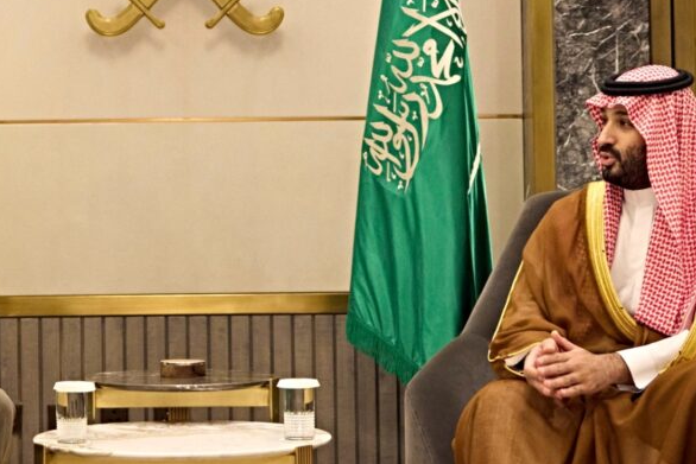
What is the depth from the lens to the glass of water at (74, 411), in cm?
325.0
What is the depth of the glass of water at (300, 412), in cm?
317.2
